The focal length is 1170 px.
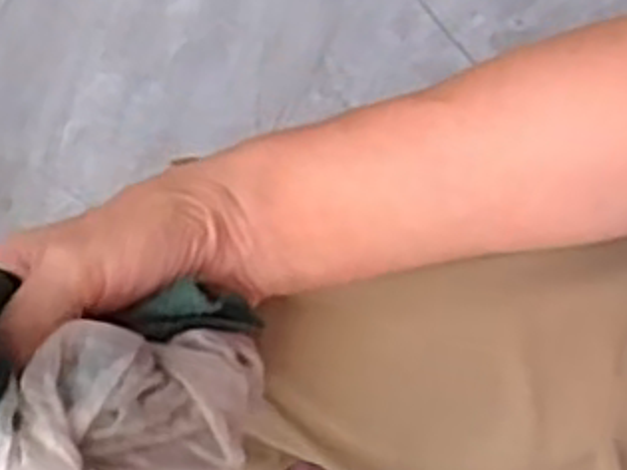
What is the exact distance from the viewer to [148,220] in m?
0.418

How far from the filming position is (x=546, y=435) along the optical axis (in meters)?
0.500

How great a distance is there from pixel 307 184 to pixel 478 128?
0.067 metres

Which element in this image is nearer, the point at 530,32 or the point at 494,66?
the point at 494,66

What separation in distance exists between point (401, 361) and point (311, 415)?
1.81 inches

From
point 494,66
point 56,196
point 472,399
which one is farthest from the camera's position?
point 56,196

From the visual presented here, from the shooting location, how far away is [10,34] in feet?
3.472

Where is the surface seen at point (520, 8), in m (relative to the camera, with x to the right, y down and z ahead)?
(0.200, -0.218, 1.107)

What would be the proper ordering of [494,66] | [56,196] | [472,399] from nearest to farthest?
1. [494,66]
2. [472,399]
3. [56,196]

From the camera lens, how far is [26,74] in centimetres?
105.0

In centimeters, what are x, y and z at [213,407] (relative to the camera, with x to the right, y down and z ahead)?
(-3.3, 5.7, 40.0)

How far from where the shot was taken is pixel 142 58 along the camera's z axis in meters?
1.061

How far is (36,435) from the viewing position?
0.367 meters

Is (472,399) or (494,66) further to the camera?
(472,399)

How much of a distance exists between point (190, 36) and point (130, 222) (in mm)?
678

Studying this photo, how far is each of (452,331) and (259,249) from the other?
97 mm

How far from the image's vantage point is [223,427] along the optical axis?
0.400 m

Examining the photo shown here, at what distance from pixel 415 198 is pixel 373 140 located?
0.088ft

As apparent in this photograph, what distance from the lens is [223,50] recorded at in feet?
3.521

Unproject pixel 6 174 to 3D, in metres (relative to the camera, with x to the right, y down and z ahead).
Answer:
(-0.270, -0.054, 1.035)

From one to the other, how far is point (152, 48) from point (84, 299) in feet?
2.282

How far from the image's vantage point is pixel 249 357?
0.421 m
